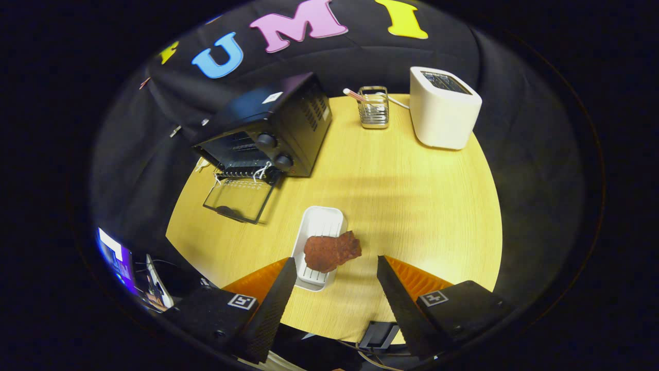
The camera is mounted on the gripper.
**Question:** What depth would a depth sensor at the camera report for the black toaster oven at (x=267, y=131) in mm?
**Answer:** 251 mm.

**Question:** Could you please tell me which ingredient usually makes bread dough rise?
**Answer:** Yeast

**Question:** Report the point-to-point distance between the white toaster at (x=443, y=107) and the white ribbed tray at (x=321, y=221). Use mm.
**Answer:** 331 mm or so.

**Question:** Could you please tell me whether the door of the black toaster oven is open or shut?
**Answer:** The toaster oven's door is open.

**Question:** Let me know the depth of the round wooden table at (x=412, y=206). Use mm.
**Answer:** Approximately 286 mm.

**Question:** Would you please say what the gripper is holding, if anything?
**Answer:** Nothing

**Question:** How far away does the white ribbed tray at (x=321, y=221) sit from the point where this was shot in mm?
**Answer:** Its depth is about 307 mm.

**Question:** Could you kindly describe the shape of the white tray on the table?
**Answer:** Rectangular with rounded corners

